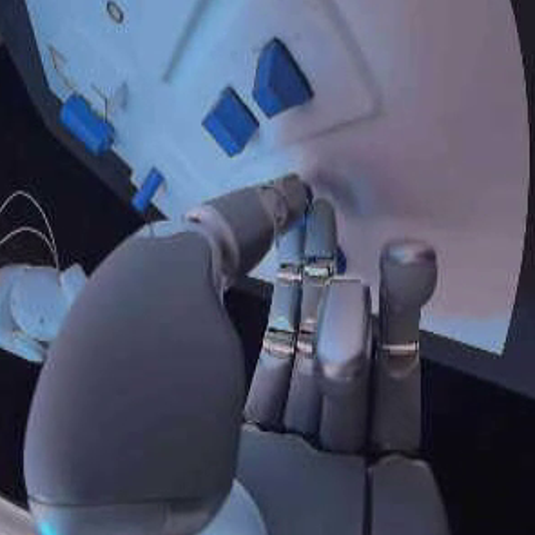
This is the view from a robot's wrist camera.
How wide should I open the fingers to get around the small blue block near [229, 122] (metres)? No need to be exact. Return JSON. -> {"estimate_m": 0.02}
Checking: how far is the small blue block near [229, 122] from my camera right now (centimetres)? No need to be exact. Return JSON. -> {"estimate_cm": 10}
